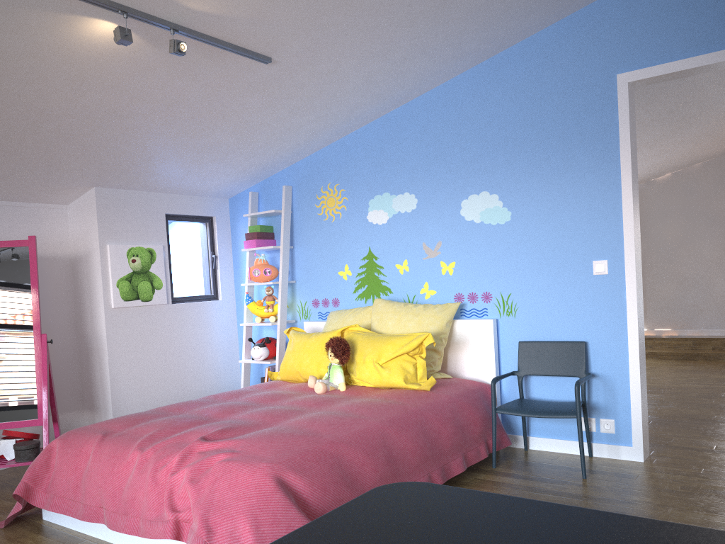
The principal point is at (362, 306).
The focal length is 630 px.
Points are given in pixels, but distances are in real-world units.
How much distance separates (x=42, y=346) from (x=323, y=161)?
227 cm

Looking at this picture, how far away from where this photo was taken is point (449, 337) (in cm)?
404

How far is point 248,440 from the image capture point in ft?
8.53

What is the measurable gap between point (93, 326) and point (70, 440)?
1.55 metres

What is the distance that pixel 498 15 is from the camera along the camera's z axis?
11.0 ft

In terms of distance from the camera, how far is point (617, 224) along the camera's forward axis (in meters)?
3.47

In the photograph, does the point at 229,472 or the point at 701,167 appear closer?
the point at 229,472

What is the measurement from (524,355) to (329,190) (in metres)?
1.89

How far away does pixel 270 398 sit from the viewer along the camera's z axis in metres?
3.49

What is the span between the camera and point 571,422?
3.70m

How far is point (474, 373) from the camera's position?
156 inches

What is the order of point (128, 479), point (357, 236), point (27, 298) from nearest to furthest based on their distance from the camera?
point (128, 479)
point (27, 298)
point (357, 236)

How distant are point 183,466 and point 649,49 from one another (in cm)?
310

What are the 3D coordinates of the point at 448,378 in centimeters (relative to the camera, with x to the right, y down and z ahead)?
(53, 44, 385)

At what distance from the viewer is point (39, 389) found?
373 cm

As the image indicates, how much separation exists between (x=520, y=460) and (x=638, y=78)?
2.20 meters

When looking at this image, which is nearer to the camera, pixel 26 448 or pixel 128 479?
pixel 128 479

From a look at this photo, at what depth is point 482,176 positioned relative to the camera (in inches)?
154

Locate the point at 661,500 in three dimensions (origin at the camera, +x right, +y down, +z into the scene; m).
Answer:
(1.38, 0.89, 2.89)

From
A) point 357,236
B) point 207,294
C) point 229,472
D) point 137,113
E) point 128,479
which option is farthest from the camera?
point 207,294

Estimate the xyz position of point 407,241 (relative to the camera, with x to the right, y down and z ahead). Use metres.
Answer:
(0.31, -0.44, 4.27)

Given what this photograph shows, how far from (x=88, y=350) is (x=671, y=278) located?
8.11 m
